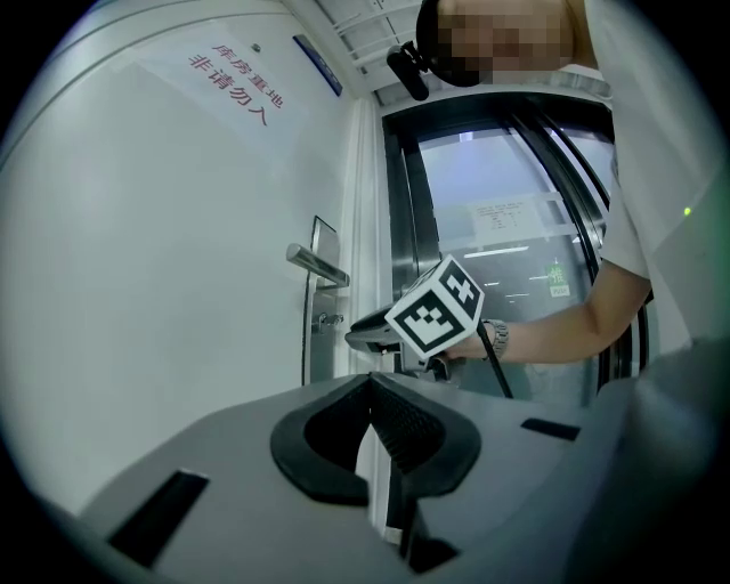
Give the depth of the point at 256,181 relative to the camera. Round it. 20 cm
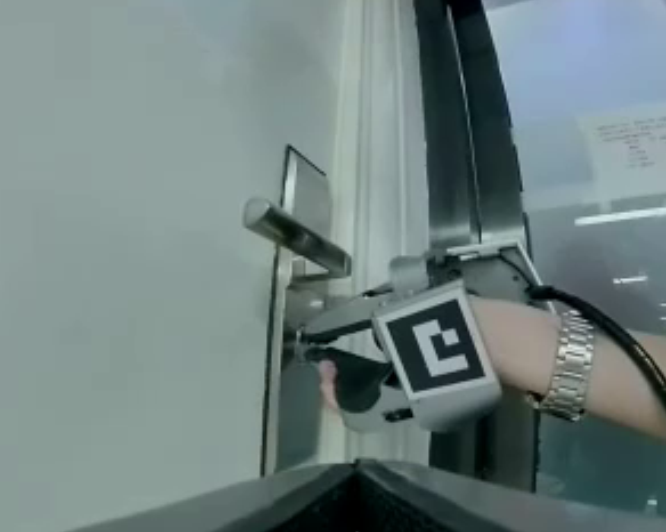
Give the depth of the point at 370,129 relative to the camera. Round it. 46 cm
